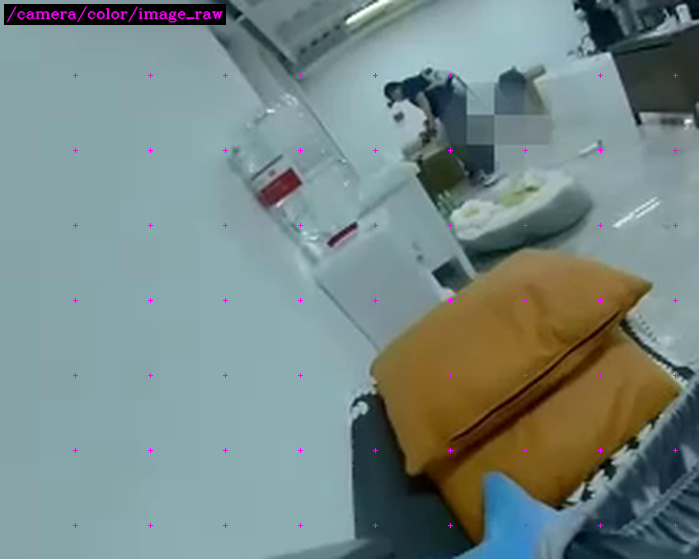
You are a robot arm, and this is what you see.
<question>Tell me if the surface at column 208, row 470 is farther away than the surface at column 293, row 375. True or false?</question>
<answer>False</answer>
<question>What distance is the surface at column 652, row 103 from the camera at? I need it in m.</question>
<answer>It's about 2.740 m away.</answer>
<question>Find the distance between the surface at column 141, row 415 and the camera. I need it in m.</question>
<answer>That's 0.443 m.</answer>
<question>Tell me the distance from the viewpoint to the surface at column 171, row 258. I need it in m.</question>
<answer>0.725 m.</answer>
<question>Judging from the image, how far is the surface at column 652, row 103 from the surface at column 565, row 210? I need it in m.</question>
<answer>Best guess: 1.908 m.</answer>
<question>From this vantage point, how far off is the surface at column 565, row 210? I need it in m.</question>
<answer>About 2.272 m.</answer>
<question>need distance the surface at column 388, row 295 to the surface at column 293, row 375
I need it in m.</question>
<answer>Around 0.602 m.</answer>
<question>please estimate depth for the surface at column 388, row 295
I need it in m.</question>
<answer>About 1.319 m from the camera.</answer>
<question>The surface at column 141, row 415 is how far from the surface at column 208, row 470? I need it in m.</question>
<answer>Looks like 0.107 m.</answer>
